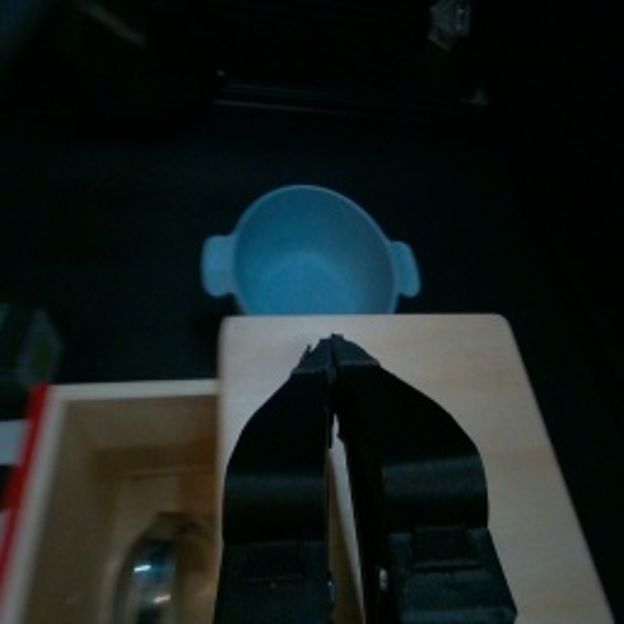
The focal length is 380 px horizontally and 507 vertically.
Query: distance from the spot at pixel column 271, row 449 to the spot at pixel column 422, row 498 in mm?
Result: 30 mm.
Query: Quick one: depth of the spot at pixel column 422, row 508 in mm?
Result: 71 mm.
Query: Need depth of the spot at pixel column 235, row 520 from the camera. Report lengths in mm.
Result: 71 mm.
Query: Measure how far the spot at pixel column 281, row 525 and the spot at pixel column 422, row 508 are from each other. Report lengths in mm.
Result: 26 mm.
Query: For this image, determine the depth of the spot at pixel column 254, row 517. Report lengths in mm.
Result: 71 mm.
